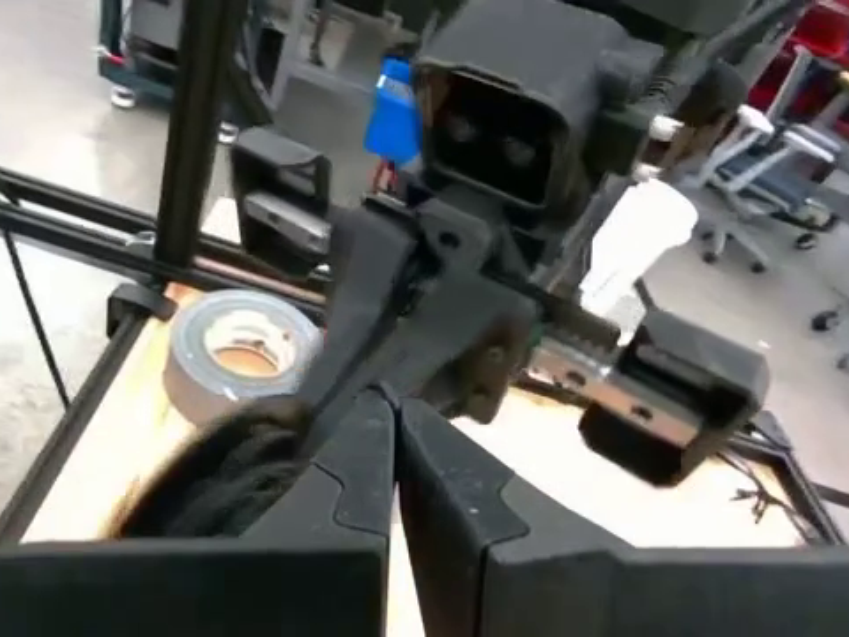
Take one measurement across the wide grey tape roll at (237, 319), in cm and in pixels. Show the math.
True size ≈ 13.5 cm
Edges: (165, 373), (309, 321)
Size in the image = √((309 - 165)² + (373 - 321)²) = 153 px
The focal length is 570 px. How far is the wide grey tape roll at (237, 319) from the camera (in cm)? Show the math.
Depth = focal length × true size / size in the image = 570 × 13.5 / 153 = 50.3 cm
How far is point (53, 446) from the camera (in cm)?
42.3
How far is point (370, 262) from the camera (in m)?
0.171
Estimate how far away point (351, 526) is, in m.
0.060
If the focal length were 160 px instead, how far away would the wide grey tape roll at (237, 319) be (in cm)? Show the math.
Depth = focal length × true size / size in the image = 160 × 13.5 / 153 = 14.1 cm
